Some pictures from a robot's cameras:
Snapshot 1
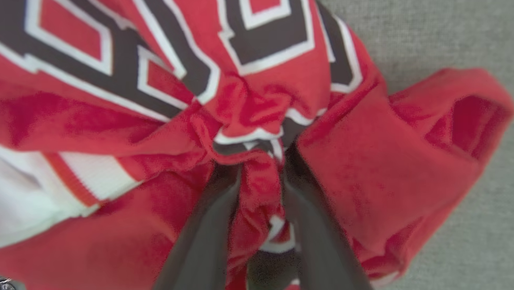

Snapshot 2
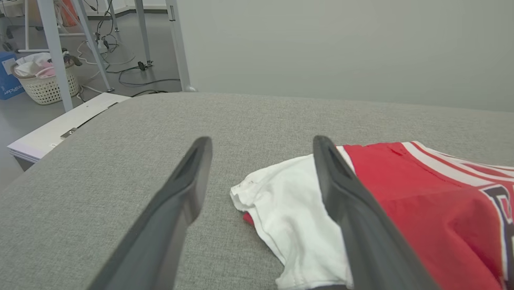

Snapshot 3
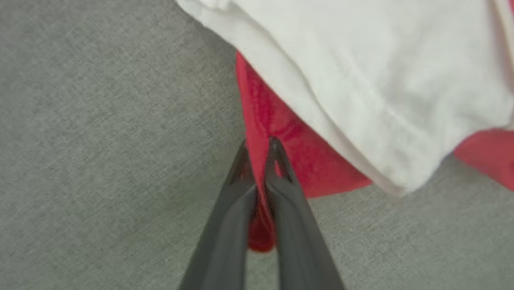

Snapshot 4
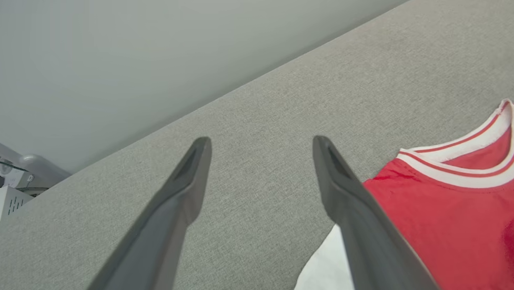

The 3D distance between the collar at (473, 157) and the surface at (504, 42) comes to two hundred thirty-nine millimetres.
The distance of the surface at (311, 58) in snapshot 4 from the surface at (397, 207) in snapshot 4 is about two hundred sixty-seven millimetres.
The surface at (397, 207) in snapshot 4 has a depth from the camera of two hundred forty-seven millimetres.
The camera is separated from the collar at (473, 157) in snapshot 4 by two hundred sixty-seven millimetres.
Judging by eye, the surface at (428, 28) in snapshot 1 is sixty-six millimetres from the camera.
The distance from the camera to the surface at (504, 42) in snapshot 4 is three hundred sixty-four millimetres.
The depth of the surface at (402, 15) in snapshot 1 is sixty-six millimetres.
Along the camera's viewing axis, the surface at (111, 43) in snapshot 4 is four hundred twenty-seven millimetres out.
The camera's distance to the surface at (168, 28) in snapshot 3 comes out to one hundred six millimetres.
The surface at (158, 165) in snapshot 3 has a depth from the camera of one hundred eighteen millimetres.
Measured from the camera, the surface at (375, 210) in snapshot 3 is one hundred thirty-two millimetres away.
